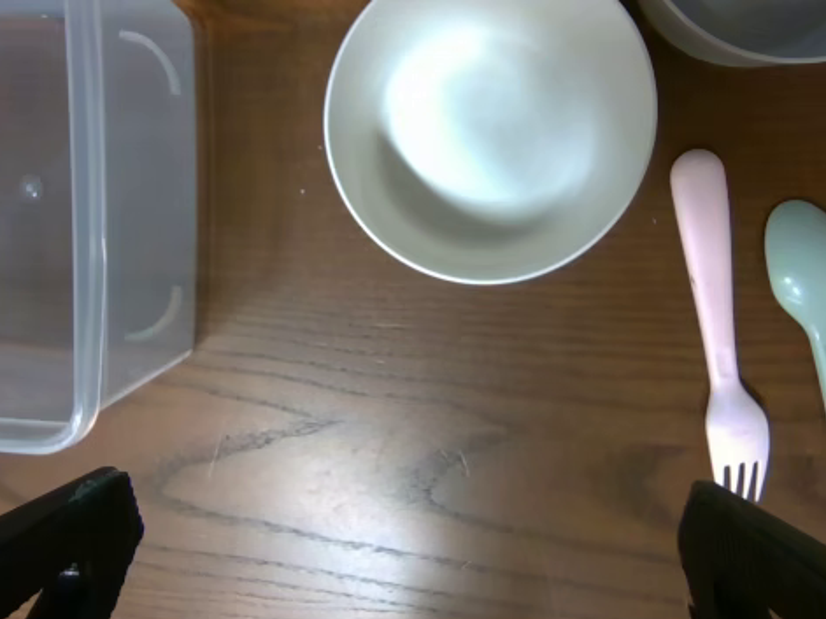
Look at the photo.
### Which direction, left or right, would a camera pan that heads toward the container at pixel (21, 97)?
left

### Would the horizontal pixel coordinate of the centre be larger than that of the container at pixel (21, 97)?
yes

